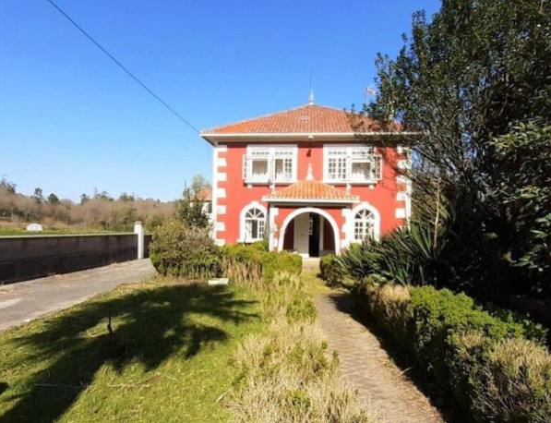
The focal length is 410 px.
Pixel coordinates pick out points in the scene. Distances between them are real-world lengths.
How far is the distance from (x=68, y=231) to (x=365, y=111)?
3346 cm

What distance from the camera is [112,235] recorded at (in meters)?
19.8

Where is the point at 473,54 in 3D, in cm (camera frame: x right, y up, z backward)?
(305, 242, -629)

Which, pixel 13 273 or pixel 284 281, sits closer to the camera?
pixel 284 281

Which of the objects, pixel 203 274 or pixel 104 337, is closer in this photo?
pixel 104 337

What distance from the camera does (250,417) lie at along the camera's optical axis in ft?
11.6

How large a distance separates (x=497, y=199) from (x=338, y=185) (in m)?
13.6

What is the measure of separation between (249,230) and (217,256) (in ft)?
25.7

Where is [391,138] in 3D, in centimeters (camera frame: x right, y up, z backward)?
(243, 153, -849)

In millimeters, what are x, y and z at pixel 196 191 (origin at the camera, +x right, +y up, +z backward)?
(-4784, 1196, -24479)

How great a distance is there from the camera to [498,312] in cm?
449

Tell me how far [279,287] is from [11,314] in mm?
5356

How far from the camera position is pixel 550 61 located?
5.23 m

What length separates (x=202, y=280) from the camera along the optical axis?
455 inches

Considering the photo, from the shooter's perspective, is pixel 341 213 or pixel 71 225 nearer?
pixel 341 213

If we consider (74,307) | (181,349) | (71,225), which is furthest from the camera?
(71,225)

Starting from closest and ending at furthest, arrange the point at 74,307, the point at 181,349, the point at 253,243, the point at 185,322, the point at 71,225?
the point at 181,349, the point at 185,322, the point at 74,307, the point at 253,243, the point at 71,225

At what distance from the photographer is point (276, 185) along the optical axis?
64.1 ft

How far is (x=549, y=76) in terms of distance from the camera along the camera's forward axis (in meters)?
5.13

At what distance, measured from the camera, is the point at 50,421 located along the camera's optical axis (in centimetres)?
366

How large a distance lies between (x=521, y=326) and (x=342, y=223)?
13832 millimetres

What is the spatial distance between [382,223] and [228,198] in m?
7.47

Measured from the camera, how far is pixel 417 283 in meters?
7.93
